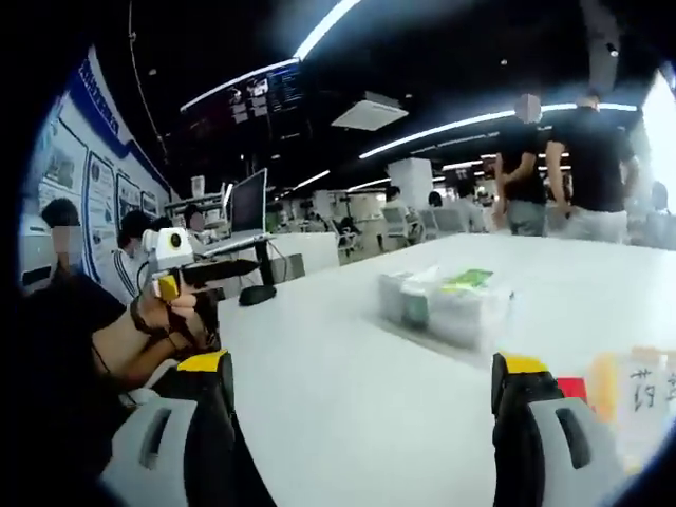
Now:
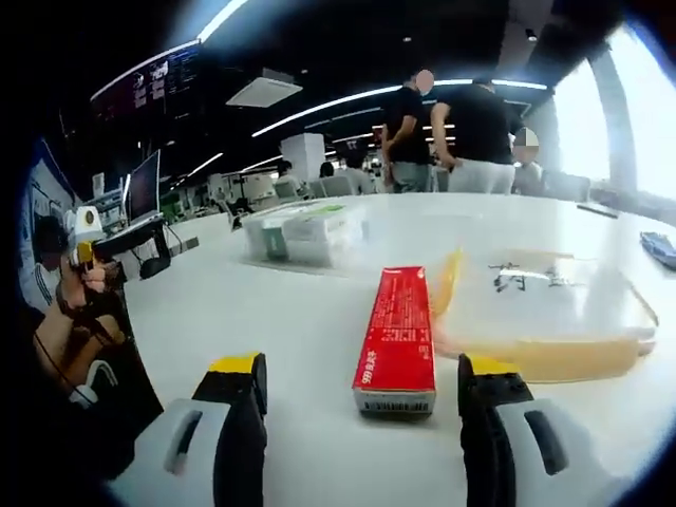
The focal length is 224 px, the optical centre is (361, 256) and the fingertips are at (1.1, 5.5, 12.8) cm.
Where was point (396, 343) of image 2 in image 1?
out of view
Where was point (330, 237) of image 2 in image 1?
[482, 320]
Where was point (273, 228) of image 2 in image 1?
[414, 295]
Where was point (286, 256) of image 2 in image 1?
[425, 326]
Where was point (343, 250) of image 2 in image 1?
[492, 333]
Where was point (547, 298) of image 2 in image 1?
out of view
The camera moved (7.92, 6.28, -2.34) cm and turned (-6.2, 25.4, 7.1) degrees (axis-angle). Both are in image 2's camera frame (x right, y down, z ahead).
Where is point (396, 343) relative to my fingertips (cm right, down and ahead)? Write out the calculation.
In image 1: out of view, so can't triangulate
Depth by eye ≈ 12.1 cm
Right of the camera ≈ 2.0 cm
Down from the camera ≈ 5.0 cm
From the fingertips = (right, down, depth) - fingertips = (2.0, 5.0, 12.1) - (1.1, 5.5, 12.8) = (0.9, -0.5, -0.7) cm
Between the fingers? yes
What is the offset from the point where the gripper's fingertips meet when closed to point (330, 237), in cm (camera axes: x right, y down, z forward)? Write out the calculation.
In image 1: (482, 320)
Lens distortion: too large to triangulate
Depth by eye ≈ 29.9 cm
Right of the camera ≈ -4.2 cm
Down from the camera ≈ -2.7 cm
From the fingertips = (right, down, depth) - fingertips = (-4.2, -2.7, 29.9) - (1.1, 5.5, 12.8) = (-5.3, -8.2, 17.1) cm
Between the fingers? no
